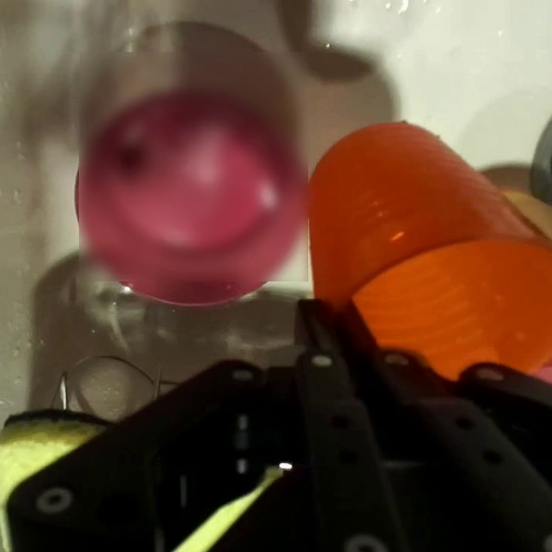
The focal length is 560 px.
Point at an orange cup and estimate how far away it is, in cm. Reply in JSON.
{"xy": [464, 290], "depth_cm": 20.0}
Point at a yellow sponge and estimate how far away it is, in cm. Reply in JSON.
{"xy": [37, 439], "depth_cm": 21.7}
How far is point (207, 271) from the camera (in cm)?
34.2
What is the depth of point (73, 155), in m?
0.305
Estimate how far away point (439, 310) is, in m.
0.203
